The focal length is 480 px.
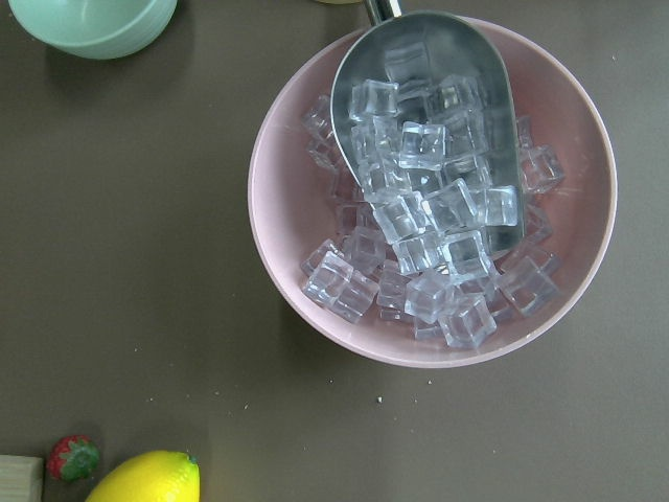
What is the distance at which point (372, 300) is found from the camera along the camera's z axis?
0.299 metres

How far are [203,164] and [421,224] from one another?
20.2 centimetres

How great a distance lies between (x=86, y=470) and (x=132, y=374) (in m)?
0.071

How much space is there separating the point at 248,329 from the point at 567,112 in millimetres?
259

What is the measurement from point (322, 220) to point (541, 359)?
0.182 meters

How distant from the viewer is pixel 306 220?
330 millimetres

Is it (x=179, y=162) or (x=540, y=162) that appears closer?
(x=540, y=162)

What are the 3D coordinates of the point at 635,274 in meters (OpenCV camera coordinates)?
(0.209, 0.018, 0.338)

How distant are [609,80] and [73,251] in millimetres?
438

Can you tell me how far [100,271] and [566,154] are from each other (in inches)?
13.76

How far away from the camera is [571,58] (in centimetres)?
36.6

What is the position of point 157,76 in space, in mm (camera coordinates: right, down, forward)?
(-150, -145, 407)

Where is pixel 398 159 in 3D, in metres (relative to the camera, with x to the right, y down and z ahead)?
(0.036, -0.052, 0.279)

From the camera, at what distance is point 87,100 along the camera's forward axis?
412 millimetres

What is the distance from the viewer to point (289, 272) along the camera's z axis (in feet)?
0.953

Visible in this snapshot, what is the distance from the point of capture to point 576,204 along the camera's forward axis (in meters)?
0.287

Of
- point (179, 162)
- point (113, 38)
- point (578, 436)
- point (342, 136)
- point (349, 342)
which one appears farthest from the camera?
point (179, 162)

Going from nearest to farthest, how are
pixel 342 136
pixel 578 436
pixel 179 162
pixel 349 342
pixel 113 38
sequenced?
1. pixel 349 342
2. pixel 342 136
3. pixel 578 436
4. pixel 113 38
5. pixel 179 162

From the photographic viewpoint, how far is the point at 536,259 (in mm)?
280

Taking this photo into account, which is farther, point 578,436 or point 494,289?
point 578,436

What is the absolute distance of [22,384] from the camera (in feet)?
1.252

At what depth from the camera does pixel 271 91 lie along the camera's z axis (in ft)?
1.286
